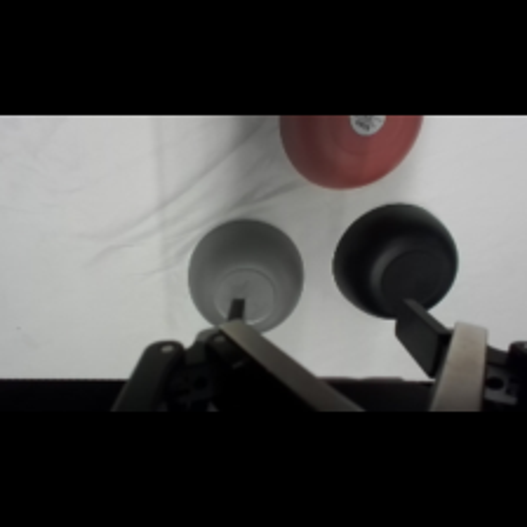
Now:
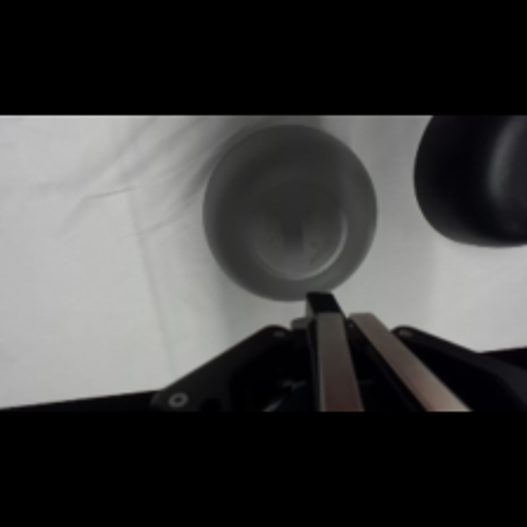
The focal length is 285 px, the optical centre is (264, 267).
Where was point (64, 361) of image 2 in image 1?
[74, 353]
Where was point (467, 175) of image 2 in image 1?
[360, 271]
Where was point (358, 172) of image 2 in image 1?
[292, 260]
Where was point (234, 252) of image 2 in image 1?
[204, 302]
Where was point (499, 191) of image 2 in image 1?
[377, 285]
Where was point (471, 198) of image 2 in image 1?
[362, 285]
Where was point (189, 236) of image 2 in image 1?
[177, 280]
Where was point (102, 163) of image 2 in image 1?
[124, 227]
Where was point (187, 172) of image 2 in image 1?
[181, 240]
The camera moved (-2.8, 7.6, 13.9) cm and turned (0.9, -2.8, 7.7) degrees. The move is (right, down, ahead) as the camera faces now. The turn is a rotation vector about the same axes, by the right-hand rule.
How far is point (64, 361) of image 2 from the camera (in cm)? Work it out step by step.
Same point in image 1: (74, 353)
Lens distortion: small
Corrected for the turn = (74, 353) rotated by (-0.9, 2.8, -7.7) degrees = (106, 379)
Parallax in x = 106 - 64 = 42 px
Pixels from centre = 106 - 264 = -158 px
Depth = (focal length * move right - pixels from centre * move ahead) / parallax = (285 * (-2.8) - (-158) * 13.9) / 42 = (-798 - (-2196.2)) / 42 = 1398.2 / 42 = 33.3 cm
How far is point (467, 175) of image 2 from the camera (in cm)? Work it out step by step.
Same point in image 1: (360, 271)
Lens distortion: small
Corrected for the turn = (360, 271) rotated by (-0.9, 2.8, -7.7) degrees = (376, 261)
Parallax in x = 376 - 467 = -91 px
Pixels from centre = 376 - 264 = 112 px
Depth = (focal length * move right - pixels from centre * move ahead) / parallax = (285 * (-2.8) - 112 * 13.9) / (-91) = (-798 - 1556.8) / (-91) = -2354.8 / (-91) = 25.9 cm
